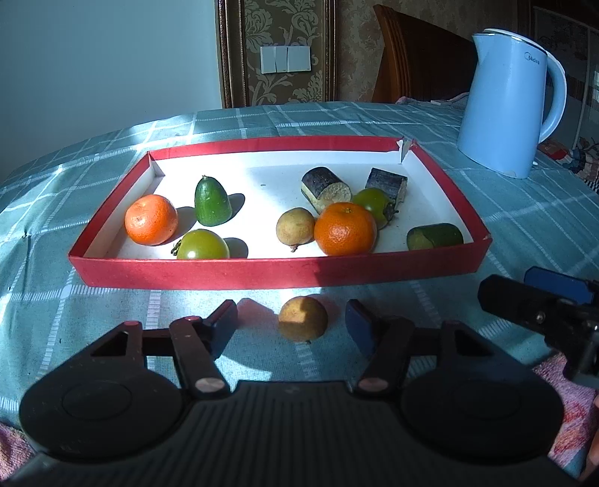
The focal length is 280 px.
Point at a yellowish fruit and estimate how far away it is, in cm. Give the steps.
Pixel: (302, 317)
Edges: (278, 318), (327, 318)
Size in the image = 327 - 278 = 49 px
Real size ~ 2.6 cm
Depth = focal length * real size / size in the image = 280 * 2.6 / 49 = 14.9 cm
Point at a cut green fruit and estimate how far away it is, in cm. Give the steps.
Pixel: (213, 205)
Edges: (204, 175), (217, 224)
Size in the image = sqrt((217 - 204)**2 + (224 - 175)**2) = 51 px
Real size ~ 4.2 cm
Depth = focal length * real size / size in the image = 280 * 4.2 / 51 = 23.1 cm
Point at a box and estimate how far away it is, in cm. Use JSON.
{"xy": [262, 171], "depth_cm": 30.5}
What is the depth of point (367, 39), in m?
0.878
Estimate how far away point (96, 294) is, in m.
0.175
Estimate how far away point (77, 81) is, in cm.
52.9
